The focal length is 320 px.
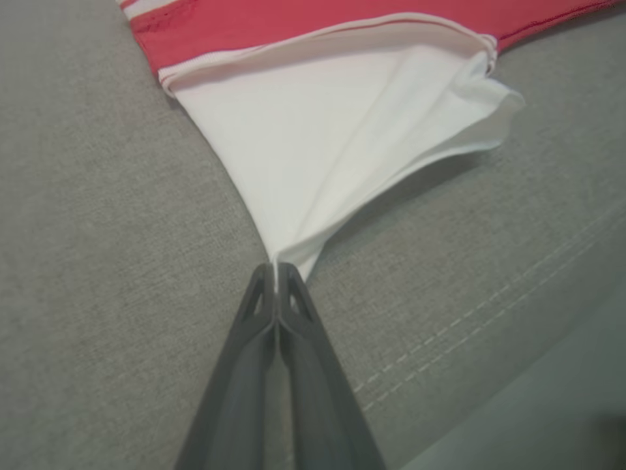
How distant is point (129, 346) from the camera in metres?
0.095

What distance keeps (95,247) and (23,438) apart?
0.202 ft

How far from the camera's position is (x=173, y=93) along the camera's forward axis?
5.53 inches

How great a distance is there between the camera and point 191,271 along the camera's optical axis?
0.352 ft

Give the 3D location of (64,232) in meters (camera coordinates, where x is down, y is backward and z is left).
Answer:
(-0.001, -0.107, 0.090)

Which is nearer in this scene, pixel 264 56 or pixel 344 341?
pixel 344 341

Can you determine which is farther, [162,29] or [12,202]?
[162,29]

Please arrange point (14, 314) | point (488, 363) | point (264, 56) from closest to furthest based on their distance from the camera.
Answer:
point (14, 314)
point (488, 363)
point (264, 56)

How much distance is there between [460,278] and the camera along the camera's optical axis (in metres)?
0.123

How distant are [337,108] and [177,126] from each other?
0.070m

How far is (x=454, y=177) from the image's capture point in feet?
0.464

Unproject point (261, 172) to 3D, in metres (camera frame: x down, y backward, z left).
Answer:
(-0.025, -0.127, 0.021)

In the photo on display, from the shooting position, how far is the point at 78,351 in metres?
0.091

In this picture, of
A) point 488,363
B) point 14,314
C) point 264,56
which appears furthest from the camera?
point 264,56

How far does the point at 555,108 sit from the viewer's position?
0.167m

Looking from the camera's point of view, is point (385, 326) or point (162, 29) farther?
point (162, 29)

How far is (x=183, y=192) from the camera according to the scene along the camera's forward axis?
120 mm

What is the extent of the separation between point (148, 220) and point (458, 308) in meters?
0.117

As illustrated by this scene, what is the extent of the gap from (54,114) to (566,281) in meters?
0.229

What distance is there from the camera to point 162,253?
4.26 inches

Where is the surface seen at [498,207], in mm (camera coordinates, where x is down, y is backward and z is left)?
(-11, -138, -76)

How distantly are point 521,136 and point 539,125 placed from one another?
0.013m

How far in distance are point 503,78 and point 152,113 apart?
0.174m
